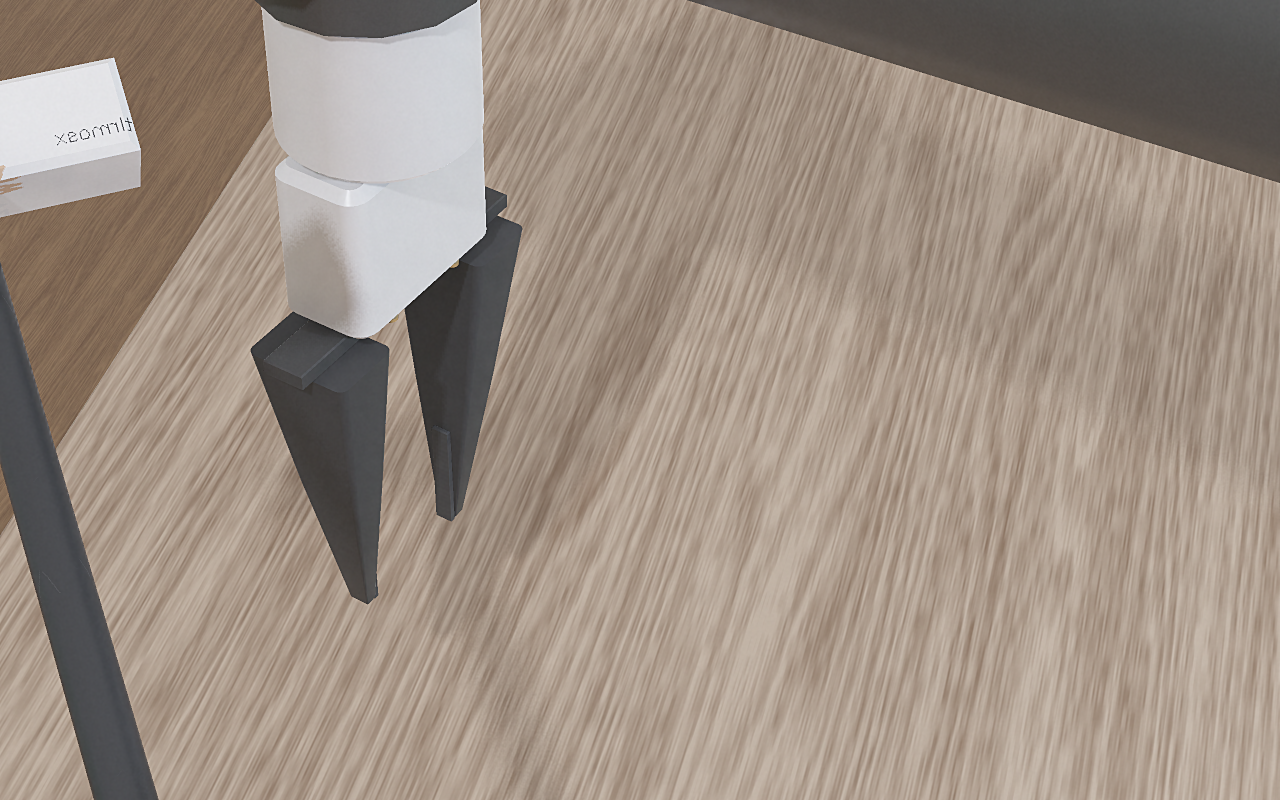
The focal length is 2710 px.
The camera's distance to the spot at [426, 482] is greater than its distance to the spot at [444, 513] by 17.4 centimeters.
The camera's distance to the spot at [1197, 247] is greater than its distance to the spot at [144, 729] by 23.6 centimeters.
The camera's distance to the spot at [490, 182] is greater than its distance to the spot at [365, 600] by 39.2 centimeters.
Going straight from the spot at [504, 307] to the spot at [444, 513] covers 9.4 centimeters.
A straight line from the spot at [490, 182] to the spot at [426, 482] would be 23.4 centimeters long.
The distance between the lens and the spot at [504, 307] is 93.8 centimeters.
